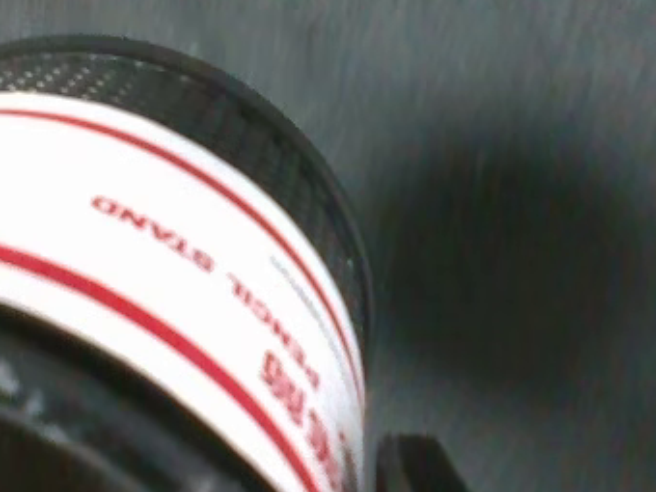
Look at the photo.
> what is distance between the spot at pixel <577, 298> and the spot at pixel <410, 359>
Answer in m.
About 0.046 metres
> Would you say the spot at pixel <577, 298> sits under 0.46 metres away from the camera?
Yes
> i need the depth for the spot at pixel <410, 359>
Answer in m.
About 0.312 metres
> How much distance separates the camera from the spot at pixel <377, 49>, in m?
About 0.291 metres
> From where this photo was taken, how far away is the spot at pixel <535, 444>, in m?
About 0.317 metres
